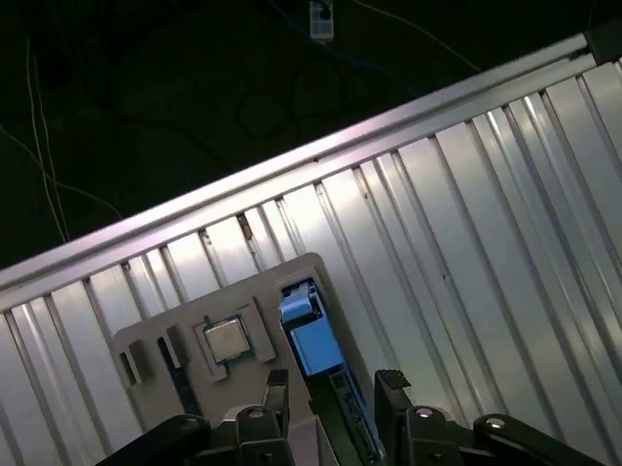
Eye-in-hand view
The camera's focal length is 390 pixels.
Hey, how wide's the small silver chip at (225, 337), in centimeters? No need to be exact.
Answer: 3 centimeters
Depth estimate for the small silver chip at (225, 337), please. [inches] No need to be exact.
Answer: 13 inches
